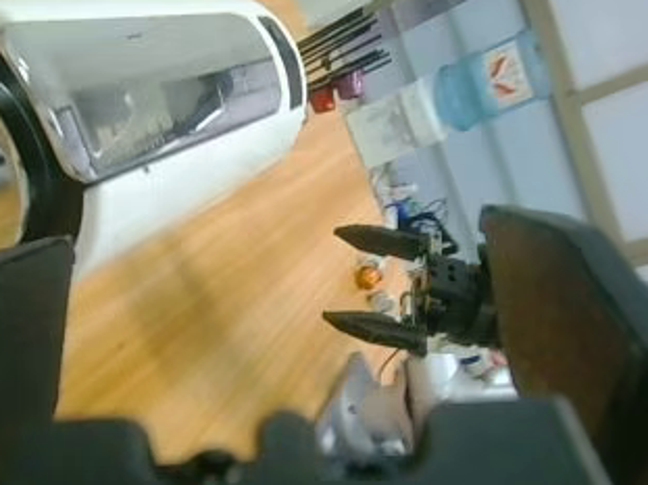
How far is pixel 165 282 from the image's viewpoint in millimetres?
530

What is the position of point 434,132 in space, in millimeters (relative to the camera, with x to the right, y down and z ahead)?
(399, -400, 2348)

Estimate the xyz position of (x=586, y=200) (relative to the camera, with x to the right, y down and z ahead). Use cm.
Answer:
(102.3, -15.8, 256.3)

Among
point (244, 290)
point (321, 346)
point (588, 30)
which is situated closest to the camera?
point (244, 290)

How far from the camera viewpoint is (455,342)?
494mm

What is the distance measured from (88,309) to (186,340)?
113mm

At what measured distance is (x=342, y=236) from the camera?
20.87 inches

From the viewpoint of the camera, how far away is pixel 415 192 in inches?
107.72

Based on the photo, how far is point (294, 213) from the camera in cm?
80.7

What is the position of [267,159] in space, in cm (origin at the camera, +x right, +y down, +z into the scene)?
(-2.9, -4.2, 31.9)

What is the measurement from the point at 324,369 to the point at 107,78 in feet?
1.964

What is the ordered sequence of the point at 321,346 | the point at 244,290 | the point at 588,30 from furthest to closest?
the point at 588,30
the point at 321,346
the point at 244,290

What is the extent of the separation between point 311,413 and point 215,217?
0.248m

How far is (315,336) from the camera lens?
2.488 feet

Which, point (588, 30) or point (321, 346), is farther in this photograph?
point (588, 30)

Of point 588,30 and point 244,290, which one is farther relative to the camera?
point 588,30

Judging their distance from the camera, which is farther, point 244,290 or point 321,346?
point 321,346

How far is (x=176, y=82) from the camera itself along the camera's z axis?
228 millimetres

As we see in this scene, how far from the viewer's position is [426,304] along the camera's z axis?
0.489m

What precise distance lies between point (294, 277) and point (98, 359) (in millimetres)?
346

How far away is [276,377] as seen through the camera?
64.8 cm

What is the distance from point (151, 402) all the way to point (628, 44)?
238.9 centimetres

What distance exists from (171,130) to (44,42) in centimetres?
5.3
